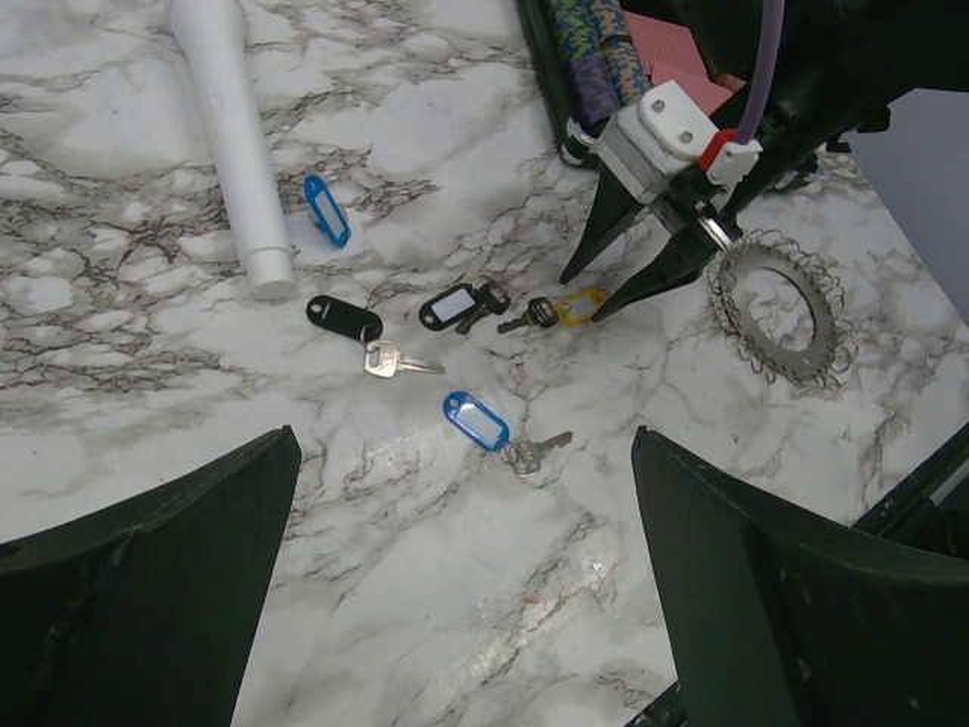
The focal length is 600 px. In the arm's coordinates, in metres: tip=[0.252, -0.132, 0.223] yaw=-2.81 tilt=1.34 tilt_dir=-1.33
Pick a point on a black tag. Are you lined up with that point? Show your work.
Black tag: at (330, 314)
Where the gripper would land, going straight down: (336, 557)
Offset right in the image ≈ -0.020 m
Offset up in the image ≈ 0.143 m
Image right, in the arm's axes = (cos(yaw), sin(yaw)) = (cos(-2.81), sin(-2.81)) = (-0.946, -0.326)
Image up, in the arm's axes = (-sin(yaw), cos(yaw)) = (0.326, -0.946)
Move = offset right * image right + offset up * image up = -0.020 * (-0.946, -0.326) + 0.143 * (0.326, -0.946) = (0.066, -0.129) m
Target = tip + move = (0.252, -0.132) + (0.066, -0.129) = (0.318, -0.261) m
Distance to move = sqrt(0.066^2 + (-0.129)^2) = 0.145 m
Lined up (within 0.02 m)? 0.145 >= 0.02, so no
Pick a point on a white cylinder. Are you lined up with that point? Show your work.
White cylinder: at (209, 26)
Where the gripper would land, going straight down: (336, 557)
Offset right in the image ≈ -0.122 m
Offset up in the image ≈ 0.307 m
Image right, in the arm's axes = (cos(yaw), sin(yaw)) = (cos(-2.81), sin(-2.81)) = (-0.946, -0.326)
Image up, in the arm's axes = (-sin(yaw), cos(yaw)) = (0.326, -0.946)
Move = offset right * image right + offset up * image up = -0.122 * (-0.946, -0.326) + 0.307 * (0.326, -0.946) = (0.215, -0.251) m
Target = tip + move = (0.252, -0.132) + (0.215, -0.251) = (0.467, -0.383) m
Distance to move = sqrt(0.215^2 + (-0.251)^2) = 0.330 m
Lined up (within 0.02 m)? 0.330 >= 0.02, so no
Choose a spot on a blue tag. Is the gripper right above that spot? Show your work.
Blue tag: at (327, 215)
Where the gripper would land, going straight down: (336, 557)
Offset right in the image ≈ -0.032 m
Offset up in the image ≈ 0.206 m
Image right, in the arm's axes = (cos(yaw), sin(yaw)) = (cos(-2.81), sin(-2.81)) = (-0.946, -0.326)
Image up, in the arm's axes = (-sin(yaw), cos(yaw)) = (0.326, -0.946)
Move = offset right * image right + offset up * image up = -0.032 * (-0.946, -0.326) + 0.206 * (0.326, -0.946) = (0.097, -0.184) m
Target = tip + move = (0.252, -0.132) + (0.097, -0.184) = (0.349, -0.316) m
Distance to move = sqrt(0.097^2 + (-0.184)^2) = 0.208 m
Lined up (within 0.02 m)? 0.208 >= 0.02, so no
